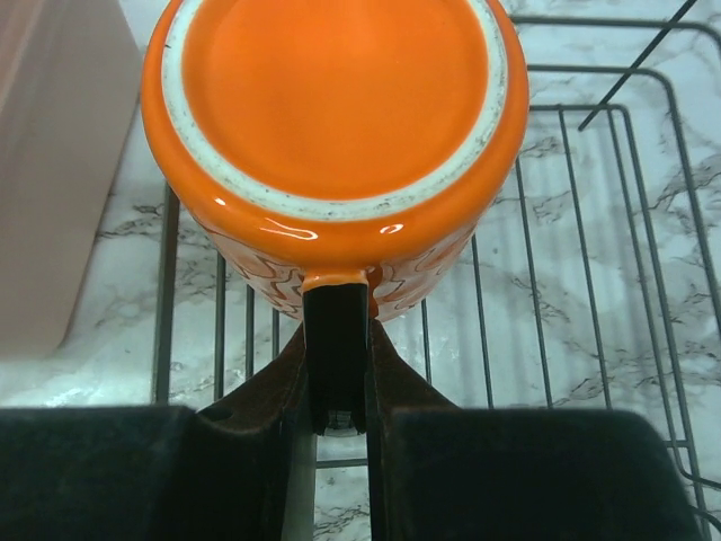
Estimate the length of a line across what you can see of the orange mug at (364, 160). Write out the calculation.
True size ≈ 6.9 cm
Endpoints: (157, 160), (513, 160)
Size in the image = 513 − 157 = 356 px
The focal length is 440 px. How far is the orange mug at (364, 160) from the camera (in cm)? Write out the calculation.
Depth = focal length × true size / size in the image = 440 × 6.9 / 356 = 8.5 cm
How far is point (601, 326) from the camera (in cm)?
25.7
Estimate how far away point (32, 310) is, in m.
0.195
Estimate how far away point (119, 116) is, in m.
0.245
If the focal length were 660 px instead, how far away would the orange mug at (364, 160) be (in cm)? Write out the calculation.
Depth = focal length × true size / size in the image = 660 × 6.9 / 356 = 12.8 cm
